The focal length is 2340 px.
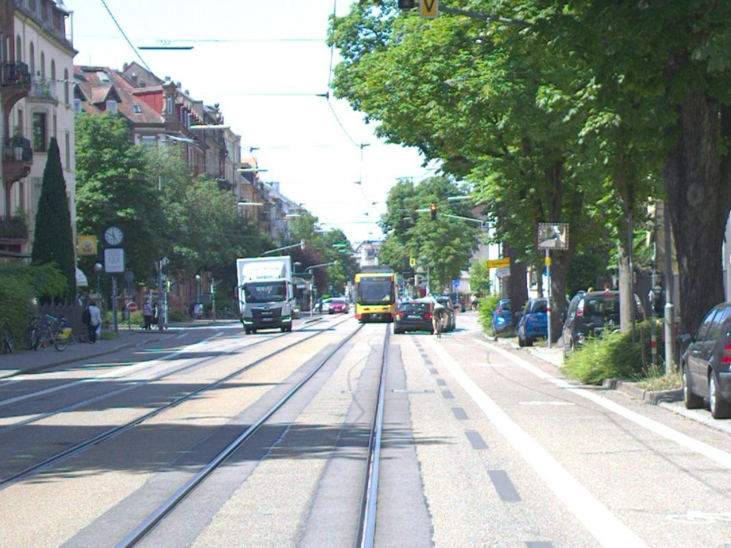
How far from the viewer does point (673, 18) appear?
3323 cm

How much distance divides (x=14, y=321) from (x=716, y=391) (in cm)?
3942

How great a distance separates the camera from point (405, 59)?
68620 mm

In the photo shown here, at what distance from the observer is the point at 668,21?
109 feet

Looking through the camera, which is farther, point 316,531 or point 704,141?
point 704,141

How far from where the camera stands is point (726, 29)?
34.2 m

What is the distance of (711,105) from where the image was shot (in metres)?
34.9

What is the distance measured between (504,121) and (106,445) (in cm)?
4491

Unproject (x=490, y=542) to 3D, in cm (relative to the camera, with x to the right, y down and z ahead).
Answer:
(75, 161, 1410)

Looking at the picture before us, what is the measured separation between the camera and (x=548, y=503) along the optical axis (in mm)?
16568

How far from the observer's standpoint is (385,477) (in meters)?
19.3

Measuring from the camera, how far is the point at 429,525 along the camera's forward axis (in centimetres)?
1501

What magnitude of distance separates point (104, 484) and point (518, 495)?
3.67 meters

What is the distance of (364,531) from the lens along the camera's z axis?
1500 cm

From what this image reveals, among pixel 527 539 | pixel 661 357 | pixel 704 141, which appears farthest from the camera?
pixel 661 357

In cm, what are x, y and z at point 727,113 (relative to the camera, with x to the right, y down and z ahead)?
(540, -238, 3490)

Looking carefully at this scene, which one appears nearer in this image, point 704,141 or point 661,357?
point 704,141

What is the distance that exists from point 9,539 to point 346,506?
2883 mm

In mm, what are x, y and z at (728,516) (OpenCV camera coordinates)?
(2470, 1641, 15884)

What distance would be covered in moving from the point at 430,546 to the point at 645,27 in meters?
21.7

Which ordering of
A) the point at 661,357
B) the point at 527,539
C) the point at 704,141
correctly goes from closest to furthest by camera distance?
1. the point at 527,539
2. the point at 704,141
3. the point at 661,357

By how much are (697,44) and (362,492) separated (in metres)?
17.8

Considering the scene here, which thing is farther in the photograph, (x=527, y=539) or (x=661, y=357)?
(x=661, y=357)
